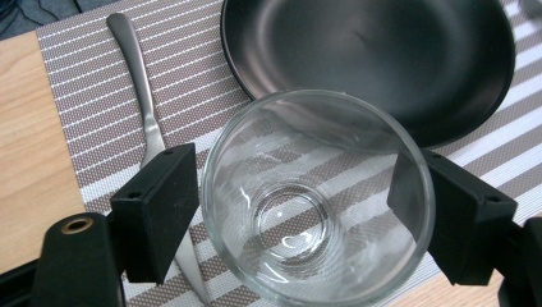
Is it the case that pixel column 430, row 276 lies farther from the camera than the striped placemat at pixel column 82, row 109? No.
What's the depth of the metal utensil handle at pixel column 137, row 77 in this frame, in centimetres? Around 20.8 cm.
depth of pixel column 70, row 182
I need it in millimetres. Looks like 185 mm.
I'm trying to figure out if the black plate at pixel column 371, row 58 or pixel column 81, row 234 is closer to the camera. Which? The closer one is pixel column 81, row 234.
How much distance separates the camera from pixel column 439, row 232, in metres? About 0.081 m.
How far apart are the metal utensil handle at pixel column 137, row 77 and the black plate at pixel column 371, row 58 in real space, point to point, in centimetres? Around 17.8 cm.
